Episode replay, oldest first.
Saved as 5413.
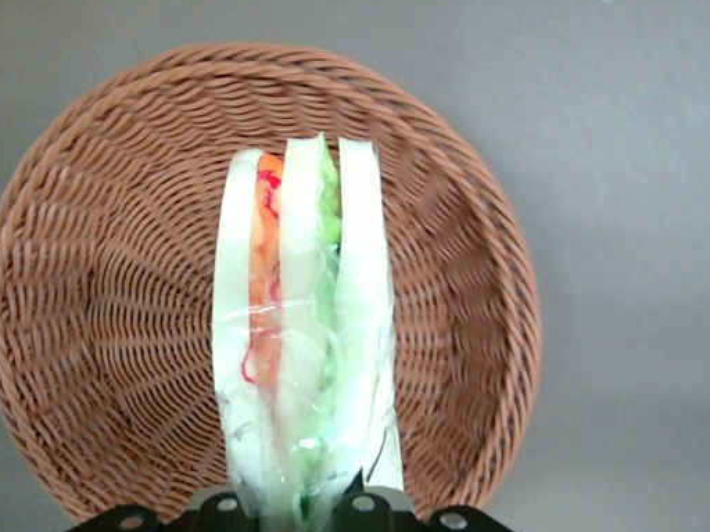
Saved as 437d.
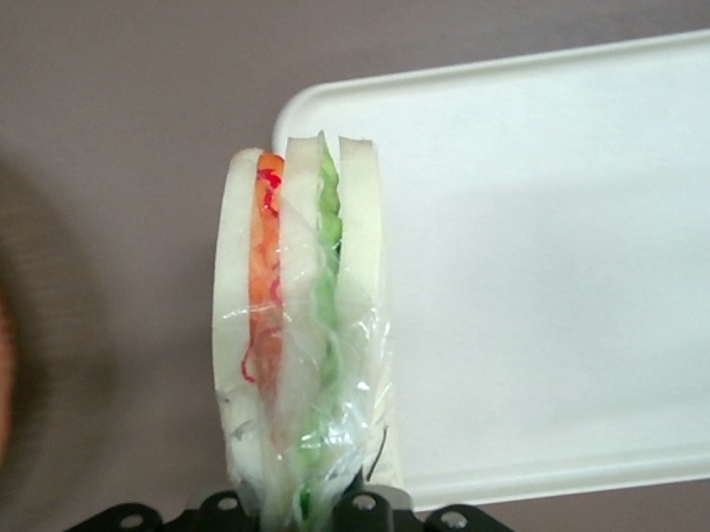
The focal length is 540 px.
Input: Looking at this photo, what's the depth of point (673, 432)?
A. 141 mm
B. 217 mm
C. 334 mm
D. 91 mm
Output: C
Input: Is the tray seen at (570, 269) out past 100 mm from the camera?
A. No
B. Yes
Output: B
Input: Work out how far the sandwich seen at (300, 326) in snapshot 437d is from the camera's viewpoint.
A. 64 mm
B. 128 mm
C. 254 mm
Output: B
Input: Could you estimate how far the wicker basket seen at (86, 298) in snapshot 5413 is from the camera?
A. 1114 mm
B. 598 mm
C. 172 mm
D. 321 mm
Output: D
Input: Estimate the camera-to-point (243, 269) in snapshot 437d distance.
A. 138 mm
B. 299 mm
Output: A
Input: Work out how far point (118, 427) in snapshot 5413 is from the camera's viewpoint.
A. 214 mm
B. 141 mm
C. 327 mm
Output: C
